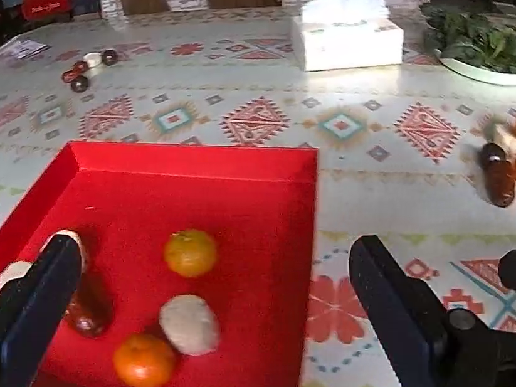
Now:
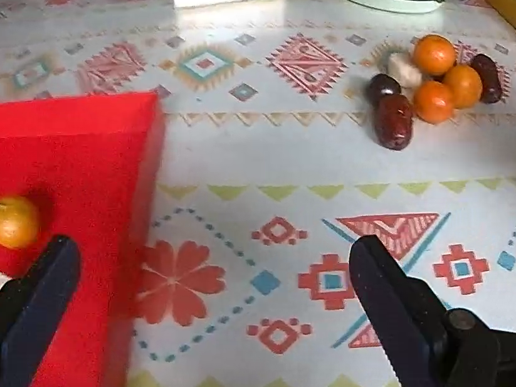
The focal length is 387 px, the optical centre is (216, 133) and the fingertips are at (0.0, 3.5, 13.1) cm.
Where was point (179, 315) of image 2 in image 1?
[341, 335]
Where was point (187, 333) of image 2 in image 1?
[348, 349]
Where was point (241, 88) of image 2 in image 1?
[376, 150]
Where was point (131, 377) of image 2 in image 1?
[304, 385]
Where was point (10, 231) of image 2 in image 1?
[190, 261]
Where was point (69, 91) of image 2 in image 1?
[220, 140]
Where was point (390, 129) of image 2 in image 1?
[499, 190]
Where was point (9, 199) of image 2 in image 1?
[189, 232]
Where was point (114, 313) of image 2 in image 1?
[293, 333]
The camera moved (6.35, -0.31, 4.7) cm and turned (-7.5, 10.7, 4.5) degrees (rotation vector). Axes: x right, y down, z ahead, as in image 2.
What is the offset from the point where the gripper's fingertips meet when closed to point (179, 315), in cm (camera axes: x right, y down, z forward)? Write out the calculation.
Same point in image 1: (341, 335)
Lens distortion: too large to triangulate
Depth by eye ≈ 18.0 cm
Right of the camera ≈ -1.9 cm
Down from the camera ≈ 9.3 cm
From the fingertips = (right, down, depth) - fingertips = (-1.9, 9.3, 18.0) - (0.0, 3.5, 13.1) = (-1.9, 5.8, 4.9) cm
Between the fingers? no
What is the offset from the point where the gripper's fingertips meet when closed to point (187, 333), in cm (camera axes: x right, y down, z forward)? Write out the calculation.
Same point in image 1: (348, 349)
Lens distortion: too large to triangulate
Depth by eye ≈ 17.3 cm
Right of the camera ≈ -1.4 cm
Down from the camera ≈ 9.9 cm
From the fingertips = (right, down, depth) - fingertips = (-1.4, 9.9, 17.3) - (0.0, 3.5, 13.1) = (-1.4, 6.4, 4.2) cm
Between the fingers? no
